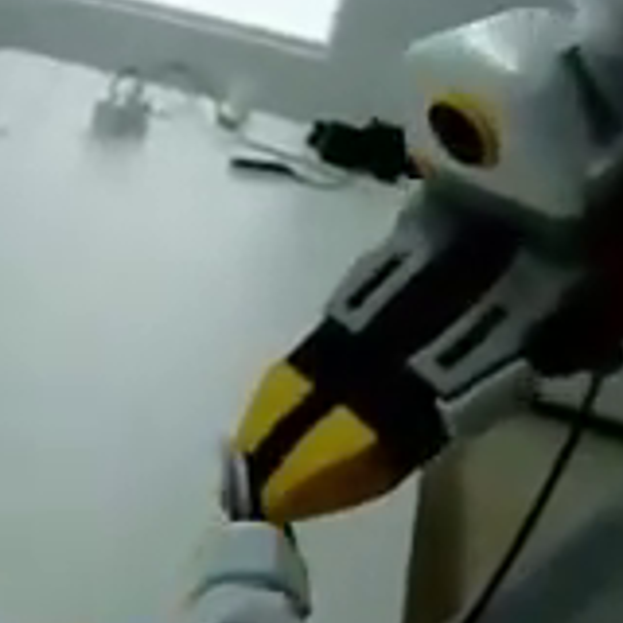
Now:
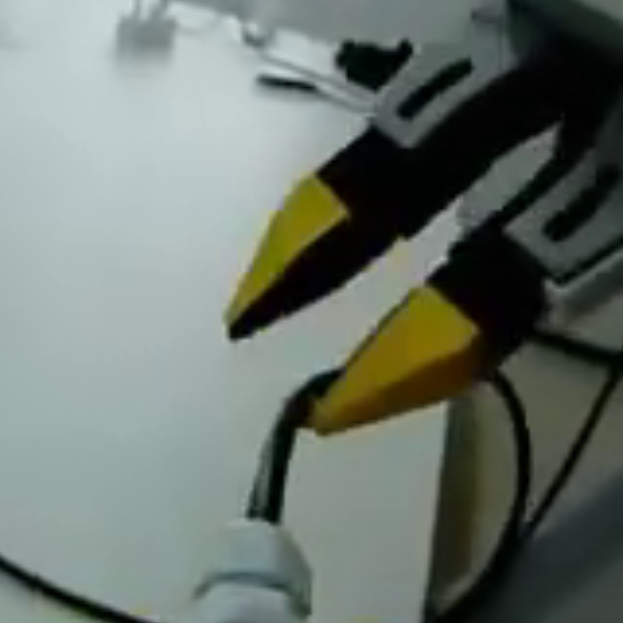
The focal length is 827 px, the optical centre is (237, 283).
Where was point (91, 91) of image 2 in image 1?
[69, 176]
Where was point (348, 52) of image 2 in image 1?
[320, 132]
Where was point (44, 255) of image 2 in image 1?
[25, 340]
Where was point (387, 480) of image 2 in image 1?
[359, 550]
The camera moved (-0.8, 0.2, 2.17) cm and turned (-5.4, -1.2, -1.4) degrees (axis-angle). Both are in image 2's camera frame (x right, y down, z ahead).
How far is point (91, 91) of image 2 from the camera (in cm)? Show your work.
Same point in image 1: (69, 176)
Lens distortion: small
With the camera's turn undone = (69, 176) rotated by (5.4, 1.2, 1.4) degrees = (88, 92)
Shift in x = 88 - 91 = -3 px, too small to triangulate
Depth by eye ~ 110.8 cm
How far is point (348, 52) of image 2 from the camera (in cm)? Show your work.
Same point in image 1: (320, 132)
Lens distortion: too large to triangulate
Depth by eye ~ 164.4 cm
